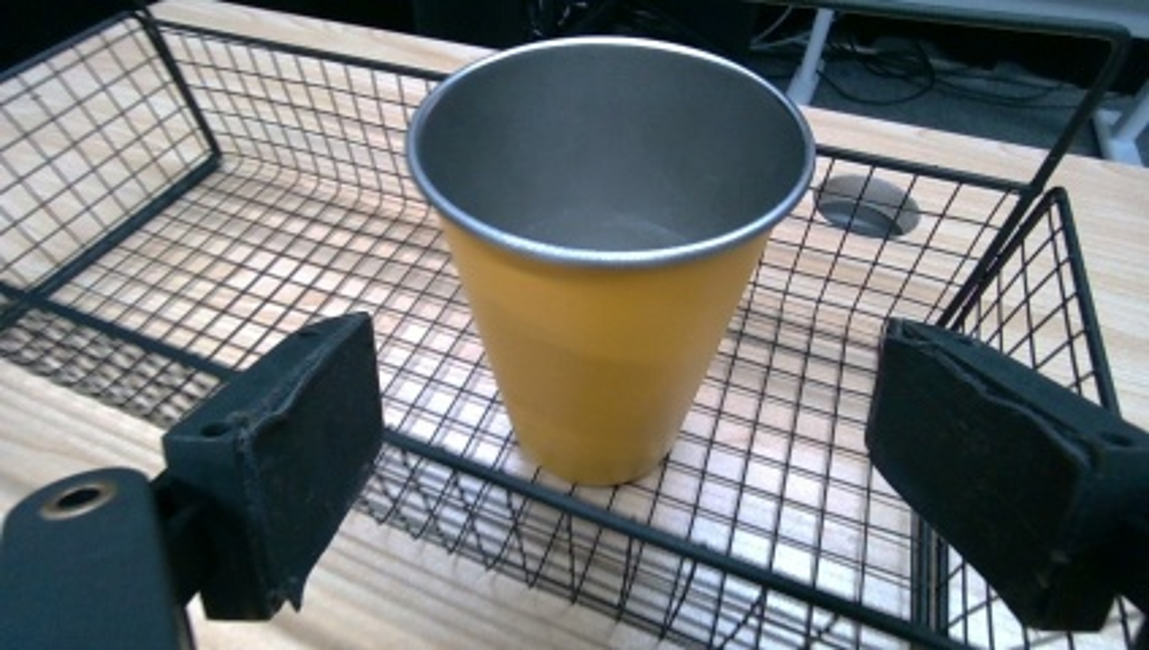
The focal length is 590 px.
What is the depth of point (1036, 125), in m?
1.448
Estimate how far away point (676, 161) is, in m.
0.167
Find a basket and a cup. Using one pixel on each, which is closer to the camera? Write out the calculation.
Basket: at (218, 212), depth ≈ 29.3 cm
Cup: at (611, 155), depth ≈ 17.3 cm
Compare the depths: 17.3 < 29.3
Closer to the camera: cup
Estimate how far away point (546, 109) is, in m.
0.161
